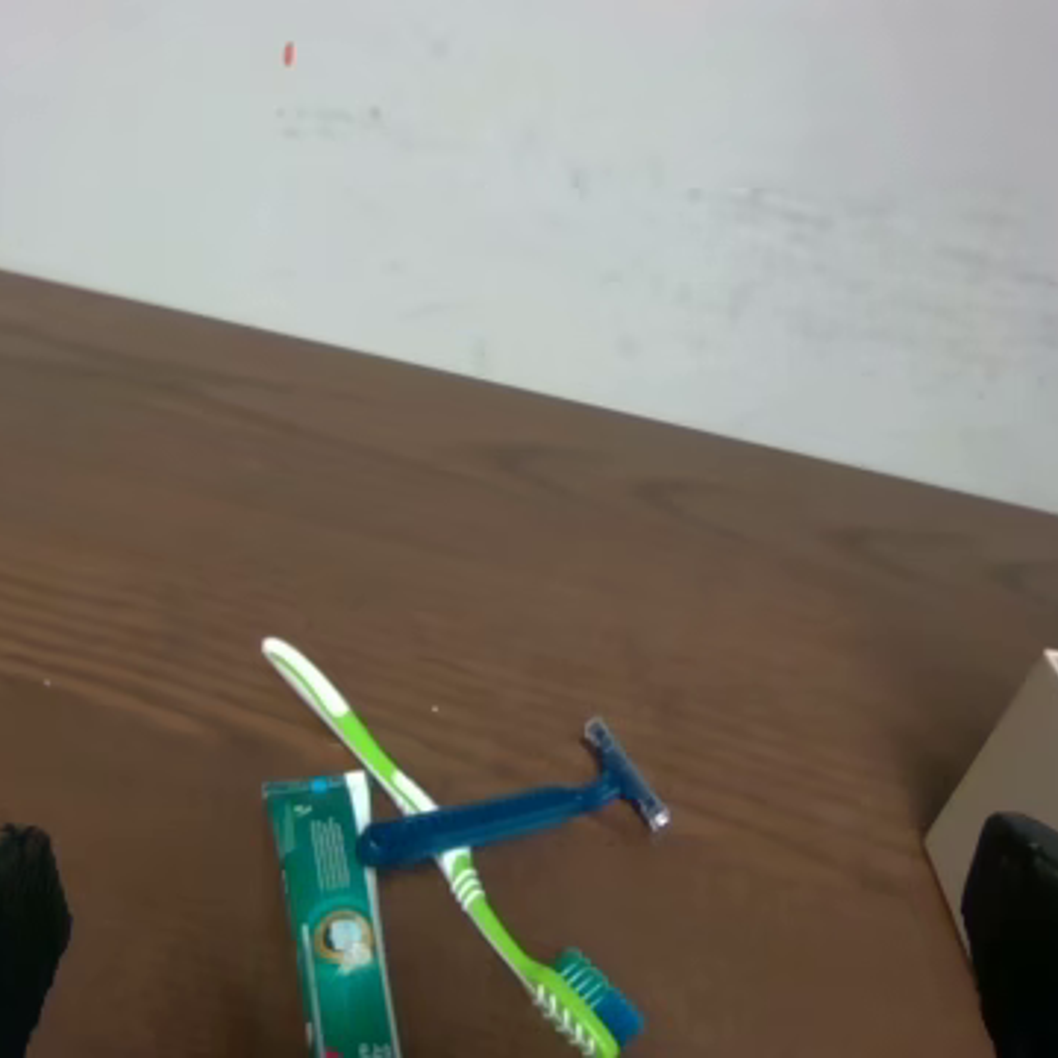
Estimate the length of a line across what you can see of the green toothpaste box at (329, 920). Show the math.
Actual size ≈ 2.3 cm
Edges: (292, 925), (377, 914)
Size in pixels = √((377 - 292)² + (925 - 914)²) = 86 px
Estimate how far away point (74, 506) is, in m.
0.42
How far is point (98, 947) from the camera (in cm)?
25.3
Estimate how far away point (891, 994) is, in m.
0.29
